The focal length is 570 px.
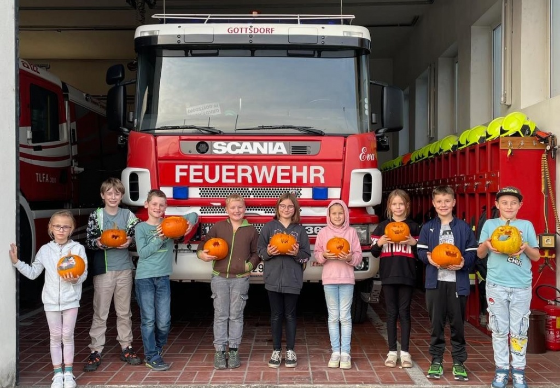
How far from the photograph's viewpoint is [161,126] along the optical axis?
6020 millimetres

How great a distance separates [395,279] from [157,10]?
449 inches

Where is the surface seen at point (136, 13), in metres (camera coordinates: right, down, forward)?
(-3.36, -4.24, 13.49)

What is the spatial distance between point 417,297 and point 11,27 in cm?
689

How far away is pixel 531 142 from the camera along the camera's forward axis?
6305mm

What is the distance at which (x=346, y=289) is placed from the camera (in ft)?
17.4

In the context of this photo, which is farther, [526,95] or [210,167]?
[526,95]

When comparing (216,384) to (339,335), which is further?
(339,335)

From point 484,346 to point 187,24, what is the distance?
4.68 meters

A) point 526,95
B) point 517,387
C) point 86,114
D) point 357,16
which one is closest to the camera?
point 517,387

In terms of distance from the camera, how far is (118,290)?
17.6ft

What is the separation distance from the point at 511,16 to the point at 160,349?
6.60 metres

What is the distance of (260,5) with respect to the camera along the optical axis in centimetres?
1337

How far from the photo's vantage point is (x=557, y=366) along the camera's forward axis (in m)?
5.42

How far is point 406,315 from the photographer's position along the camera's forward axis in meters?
5.27

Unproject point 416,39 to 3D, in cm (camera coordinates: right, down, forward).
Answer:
(370, -420, 1559)

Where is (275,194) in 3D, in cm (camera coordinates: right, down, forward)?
(-4, 0, 596)

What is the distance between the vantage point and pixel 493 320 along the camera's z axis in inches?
190

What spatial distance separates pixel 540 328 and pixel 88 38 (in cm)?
1582

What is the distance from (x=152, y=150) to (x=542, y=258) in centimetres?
428

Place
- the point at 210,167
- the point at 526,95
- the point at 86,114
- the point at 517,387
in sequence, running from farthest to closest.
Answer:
the point at 86,114, the point at 526,95, the point at 210,167, the point at 517,387

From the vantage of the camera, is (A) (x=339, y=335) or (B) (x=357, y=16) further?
(B) (x=357, y=16)

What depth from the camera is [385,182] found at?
14.1 m
